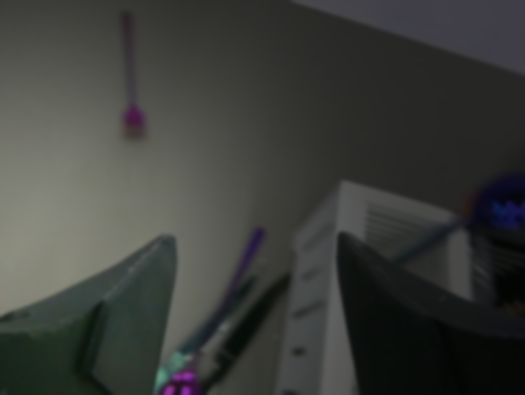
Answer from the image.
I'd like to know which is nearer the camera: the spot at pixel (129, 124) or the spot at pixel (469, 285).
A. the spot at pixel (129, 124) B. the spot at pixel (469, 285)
B
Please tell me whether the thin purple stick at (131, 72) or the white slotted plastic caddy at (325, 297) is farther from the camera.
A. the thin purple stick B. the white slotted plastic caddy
A
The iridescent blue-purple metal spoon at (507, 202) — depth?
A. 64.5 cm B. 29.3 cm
B
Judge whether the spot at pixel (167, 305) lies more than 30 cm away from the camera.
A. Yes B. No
B
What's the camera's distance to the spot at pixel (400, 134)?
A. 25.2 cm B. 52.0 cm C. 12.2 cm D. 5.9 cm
B
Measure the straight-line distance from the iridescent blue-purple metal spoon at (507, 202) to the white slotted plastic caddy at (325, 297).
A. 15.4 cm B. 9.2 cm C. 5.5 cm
A
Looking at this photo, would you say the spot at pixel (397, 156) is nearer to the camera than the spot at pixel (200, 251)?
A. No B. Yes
A
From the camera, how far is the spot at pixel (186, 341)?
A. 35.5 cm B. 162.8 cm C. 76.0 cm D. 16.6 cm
A
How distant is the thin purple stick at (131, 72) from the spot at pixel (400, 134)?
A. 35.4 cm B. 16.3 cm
A
